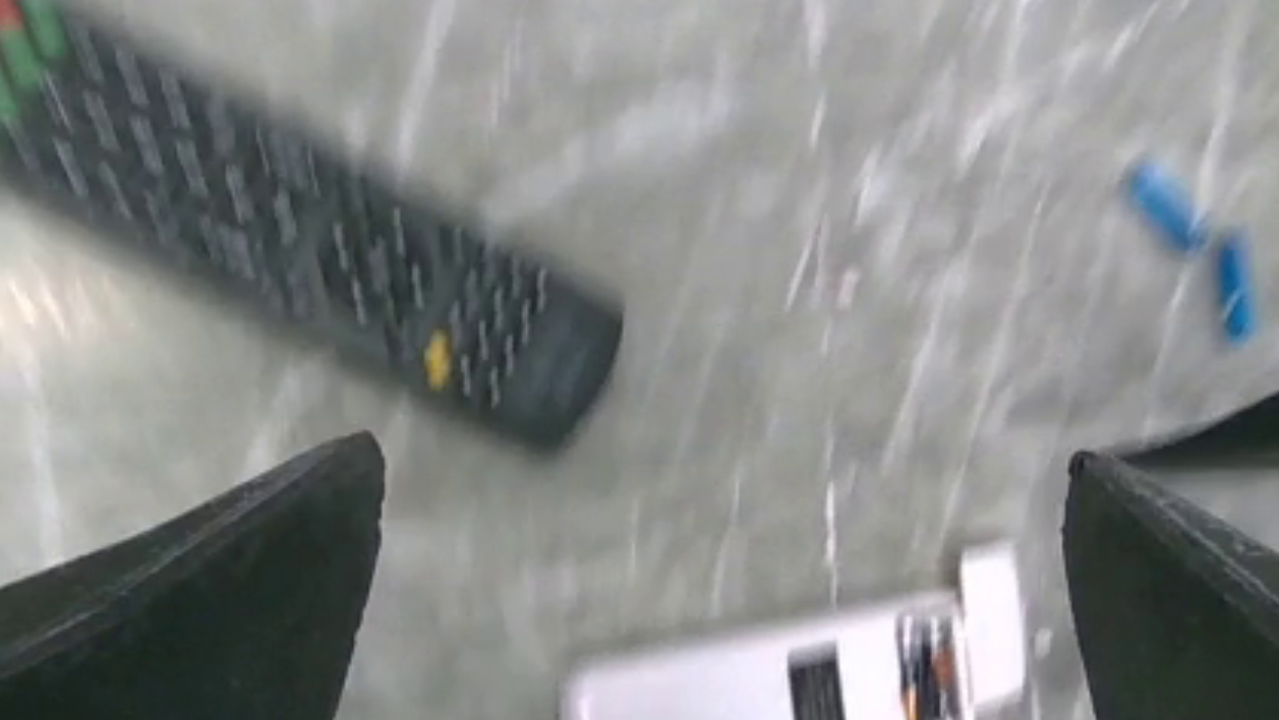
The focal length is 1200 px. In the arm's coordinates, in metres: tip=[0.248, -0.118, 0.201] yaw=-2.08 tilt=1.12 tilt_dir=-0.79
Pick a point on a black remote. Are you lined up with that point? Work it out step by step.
Black remote: pixel (1, 77)
Where the gripper would land, going straight down: (386, 498)
Offset right in the image ≈ -0.096 m
Offset up in the image ≈ 0.093 m
Image right, in the arm's axes = (cos(yaw), sin(yaw)) = (cos(-2.08), sin(-2.08)) = (-0.487, -0.873)
Image up, in the arm's axes = (-sin(yaw), cos(yaw)) = (0.873, -0.487)
Move = offset right * image right + offset up * image up = -0.096 * (-0.487, -0.873) + 0.093 * (0.873, -0.487) = (0.128, 0.039) m
Goal = tip + move = (0.248, -0.118) + (0.128, 0.039) = (0.376, -0.079) m
Length of the move = sqrt(0.128^2 + 0.039^2) = 0.134 m
Lined up (within 0.02 m)? 0.134 >= 0.02, so no
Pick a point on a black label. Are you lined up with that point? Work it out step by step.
Black label: pixel (816, 672)
Where the gripper would land, going straight down: (386, 498)
Offset right in the image ≈ 0.122 m
Offset up in the image ≈ -0.049 m
Image right, in the arm's axes = (cos(yaw), sin(yaw)) = (cos(-2.08), sin(-2.08)) = (-0.487, -0.873)
Image up, in the arm's axes = (-sin(yaw), cos(yaw)) = (0.873, -0.487)
Move = offset right * image right + offset up * image up = 0.122 * (-0.487, -0.873) + (-0.049) * (0.873, -0.487) = (-0.102, -0.083) m
Goal = tip + move = (0.248, -0.118) + (-0.102, -0.083) = (0.146, -0.201) m
Length of the move = sqrt((-0.102)^2 + (-0.083)^2) = 0.132 m
Lined up (within 0.02 m)? 0.132 >= 0.02, so no
